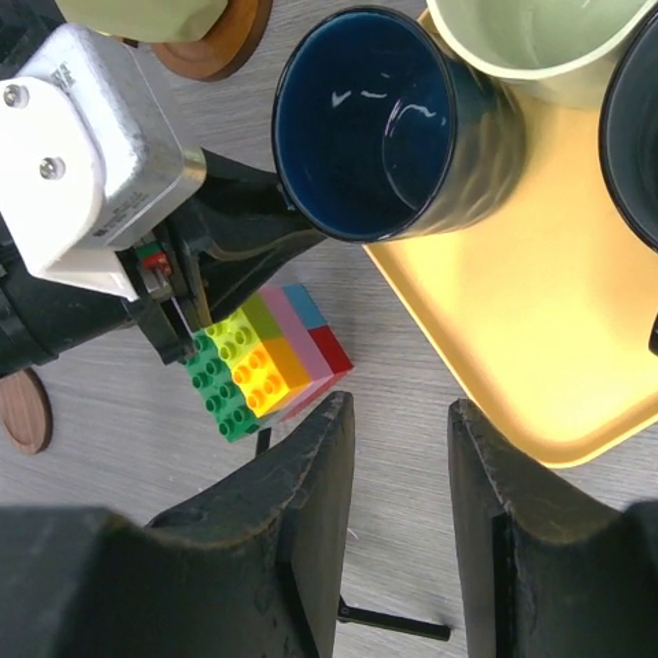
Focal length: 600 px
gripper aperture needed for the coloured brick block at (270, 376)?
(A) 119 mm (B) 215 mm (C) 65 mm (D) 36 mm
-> (D) 36 mm
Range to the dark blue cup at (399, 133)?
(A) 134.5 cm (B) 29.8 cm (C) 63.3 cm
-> (B) 29.8 cm
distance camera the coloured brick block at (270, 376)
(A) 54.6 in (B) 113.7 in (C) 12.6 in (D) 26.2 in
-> (C) 12.6 in
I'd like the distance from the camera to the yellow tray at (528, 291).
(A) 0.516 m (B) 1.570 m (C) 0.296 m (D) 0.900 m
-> (C) 0.296 m
